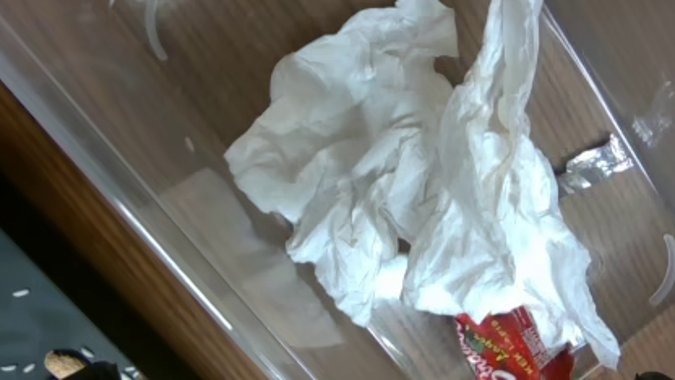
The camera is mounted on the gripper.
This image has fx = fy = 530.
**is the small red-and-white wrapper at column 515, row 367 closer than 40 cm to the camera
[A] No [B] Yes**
B

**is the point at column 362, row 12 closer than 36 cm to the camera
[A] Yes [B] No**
A

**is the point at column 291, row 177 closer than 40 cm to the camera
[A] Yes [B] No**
A

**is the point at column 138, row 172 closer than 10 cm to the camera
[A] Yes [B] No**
B

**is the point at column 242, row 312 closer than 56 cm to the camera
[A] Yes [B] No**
A

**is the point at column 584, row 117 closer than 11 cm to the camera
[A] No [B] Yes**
A

